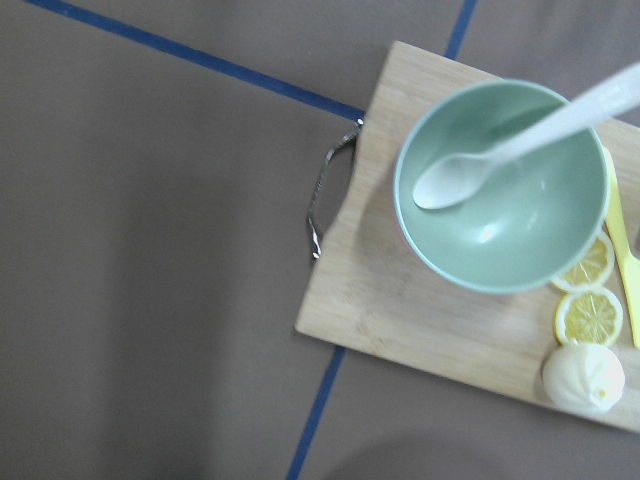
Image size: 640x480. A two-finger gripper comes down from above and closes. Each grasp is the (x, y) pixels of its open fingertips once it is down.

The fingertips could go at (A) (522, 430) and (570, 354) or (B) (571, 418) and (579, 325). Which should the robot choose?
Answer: B

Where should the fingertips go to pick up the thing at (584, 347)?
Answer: [[545, 413], [601, 330]]

